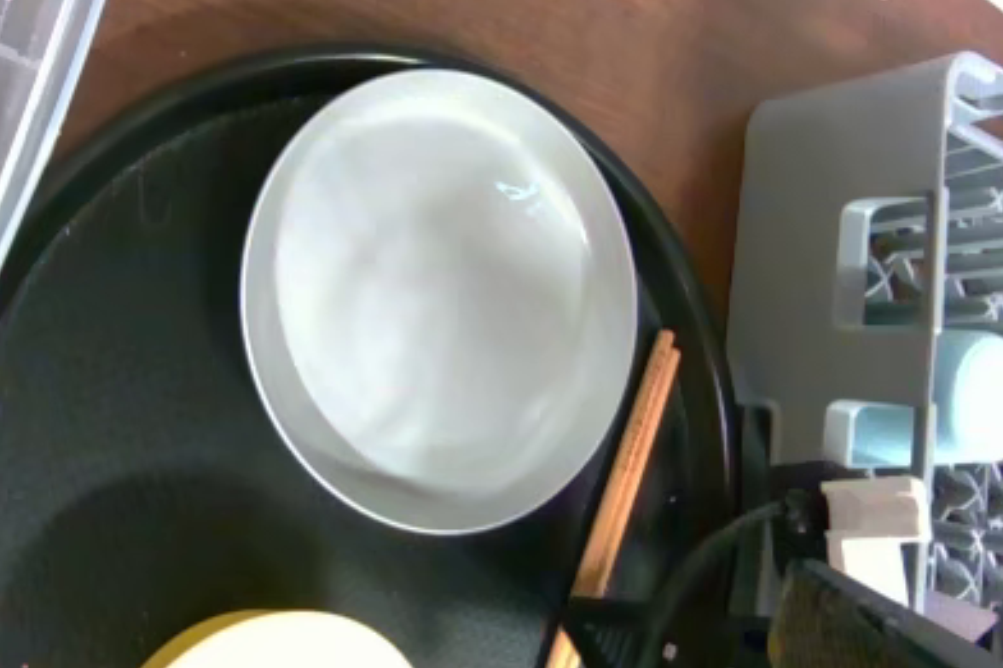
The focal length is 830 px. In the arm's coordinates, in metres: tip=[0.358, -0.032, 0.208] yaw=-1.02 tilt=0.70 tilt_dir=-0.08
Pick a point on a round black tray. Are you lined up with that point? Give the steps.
Round black tray: pixel (116, 508)
Going straight down, the gripper lands at: (97, 461)
Gap right in the image ≈ 0.007 m
Gap up in the image ≈ -0.016 m
Image right, in the arm's axes = (cos(yaw), sin(yaw)) = (cos(-1.02), sin(-1.02)) = (0.523, -0.852)
Image up, in the arm's axes = (-sin(yaw), cos(yaw)) = (0.852, 0.523)
Move = gap right × image right + gap up × image up = 0.007 × (0.523, -0.852) + (-0.016) × (0.852, 0.523) = (-0.010, -0.014) m
Goal = tip + move = (0.358, -0.032) + (-0.010, -0.014) = (0.348, -0.046) m
Distance to move = √((-0.010)² + (-0.014)²) = 0.017 m
Lined up (within 0.02 m)? 0.017 < 0.02, so yes
